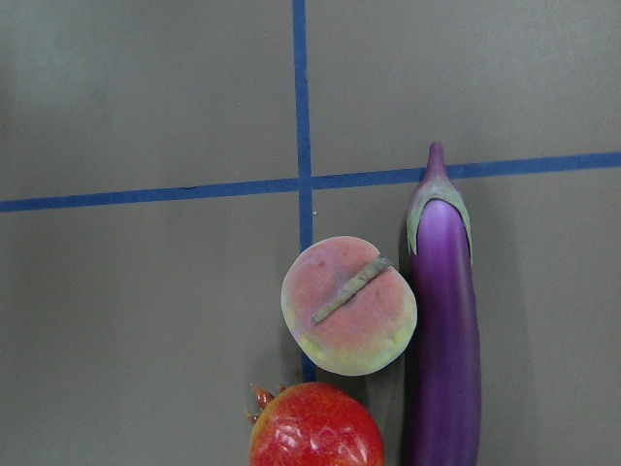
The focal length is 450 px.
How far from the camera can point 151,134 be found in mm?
368

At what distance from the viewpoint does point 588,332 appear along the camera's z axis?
0.278m

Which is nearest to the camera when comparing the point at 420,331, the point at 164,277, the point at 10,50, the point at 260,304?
the point at 420,331

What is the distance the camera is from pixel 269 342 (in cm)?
32.6

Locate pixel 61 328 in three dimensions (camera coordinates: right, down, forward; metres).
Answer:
(-0.206, 0.080, 0.370)

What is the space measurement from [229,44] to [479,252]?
0.820 feet

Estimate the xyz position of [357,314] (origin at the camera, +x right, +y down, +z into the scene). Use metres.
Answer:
(0.026, 0.045, 0.246)

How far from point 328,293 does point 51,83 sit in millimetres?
328

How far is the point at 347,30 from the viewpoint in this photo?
337 mm

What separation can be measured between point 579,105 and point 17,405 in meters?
0.487

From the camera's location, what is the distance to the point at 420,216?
28.0cm

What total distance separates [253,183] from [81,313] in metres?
0.179

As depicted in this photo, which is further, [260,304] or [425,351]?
[260,304]

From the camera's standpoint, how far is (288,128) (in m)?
0.340

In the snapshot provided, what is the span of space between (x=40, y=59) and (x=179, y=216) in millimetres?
209

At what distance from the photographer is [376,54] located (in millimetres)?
329

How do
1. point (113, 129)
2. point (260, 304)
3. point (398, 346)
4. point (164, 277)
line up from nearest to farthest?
point (398, 346) < point (260, 304) < point (164, 277) < point (113, 129)

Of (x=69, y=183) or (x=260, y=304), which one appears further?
(x=69, y=183)

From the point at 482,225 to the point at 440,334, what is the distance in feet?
0.268

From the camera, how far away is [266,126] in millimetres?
344

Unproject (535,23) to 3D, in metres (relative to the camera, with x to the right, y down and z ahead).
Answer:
(0.153, -0.142, 0.305)

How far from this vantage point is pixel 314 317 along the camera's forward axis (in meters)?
0.247
